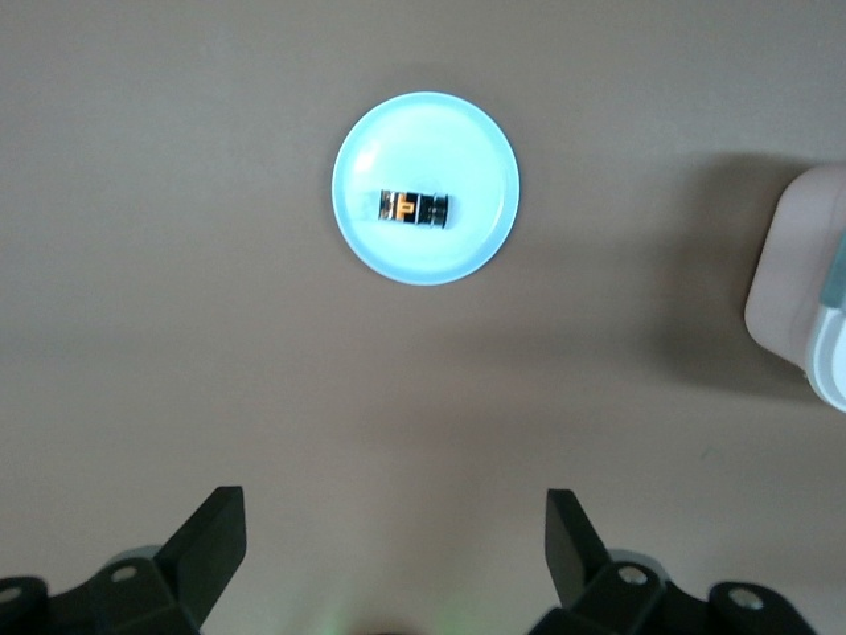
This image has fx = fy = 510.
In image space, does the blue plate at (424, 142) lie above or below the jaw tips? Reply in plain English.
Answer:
The blue plate at (424, 142) appears above the jaw tips in the photo.
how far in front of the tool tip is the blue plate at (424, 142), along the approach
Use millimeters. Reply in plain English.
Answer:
Along the gripper's pointing direction, the blue plate lies ahead of the fingertips by 366 mm.
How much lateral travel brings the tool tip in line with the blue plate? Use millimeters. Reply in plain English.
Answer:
Measured left/right from the fingertips, the blue plate sits 7 mm right.
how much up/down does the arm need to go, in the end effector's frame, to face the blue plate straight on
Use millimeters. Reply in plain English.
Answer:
In the end effector's frame, the blue plate's up/down displacement from the approach line is 211 mm up.
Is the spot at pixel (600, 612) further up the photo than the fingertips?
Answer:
No.
